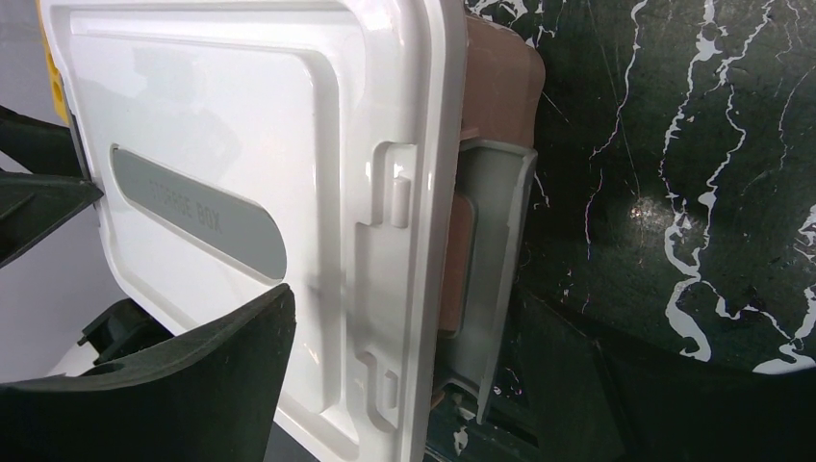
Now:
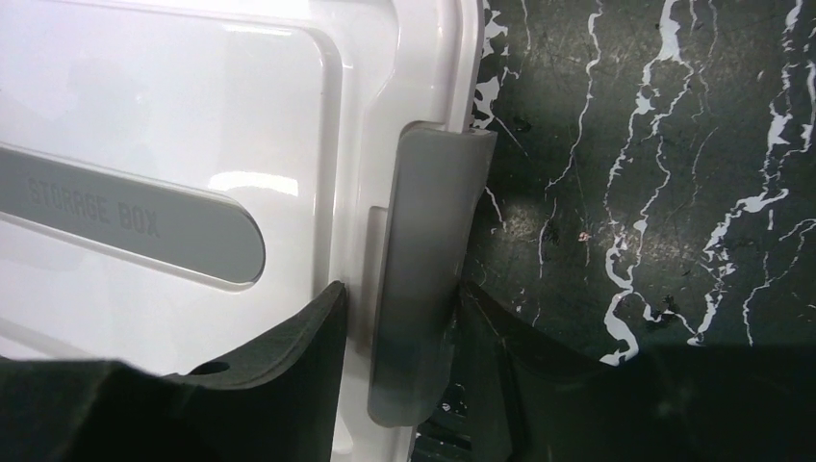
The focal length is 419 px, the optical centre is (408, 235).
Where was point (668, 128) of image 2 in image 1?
[741, 74]
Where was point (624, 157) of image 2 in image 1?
[682, 116]
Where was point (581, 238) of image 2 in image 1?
[633, 214]
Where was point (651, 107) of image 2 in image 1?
[717, 50]
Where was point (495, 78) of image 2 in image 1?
[530, 39]
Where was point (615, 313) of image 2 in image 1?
[678, 304]
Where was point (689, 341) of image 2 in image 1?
[782, 348]
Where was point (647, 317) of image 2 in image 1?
[721, 312]
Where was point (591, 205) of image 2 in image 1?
[643, 175]
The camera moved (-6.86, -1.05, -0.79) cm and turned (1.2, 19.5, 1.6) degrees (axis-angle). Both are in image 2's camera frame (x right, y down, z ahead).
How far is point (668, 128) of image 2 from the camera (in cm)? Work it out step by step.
Match in image 1: (741, 74)
Lens distortion: small
Without the rotation = (741, 74) rotated by (-1.2, -19.5, -1.6) degrees = (547, 105)
Parallax in x = 547 - 668 = -121 px
Pixels from centre = 547 - 408 = 139 px
Depth = (focal length * move right - pixels from centre * move ahead) / parallax = (419 * (-6.86) - 139 * (-0.79)) / (-121) = (-2874.34 - (-109.81)) / (-121) = -2764.53 / (-121) = 22.8 cm
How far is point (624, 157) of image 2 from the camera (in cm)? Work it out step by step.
Match in image 1: (682, 116)
Lens distortion: small
Without the rotation = (682, 116) rotated by (-1.2, -19.5, -1.6) degrees = (506, 136)
Parallax in x = 506 - 624 = -118 px
Pixels from centre = 506 - 408 = 98 px
Depth = (focal length * move right - pixels from centre * move ahead) / parallax = (419 * (-6.86) - 98 * (-0.79)) / (-118) = (-2874.34 - (-77.42)) / (-118) = -2796.92 / (-118) = 23.7 cm
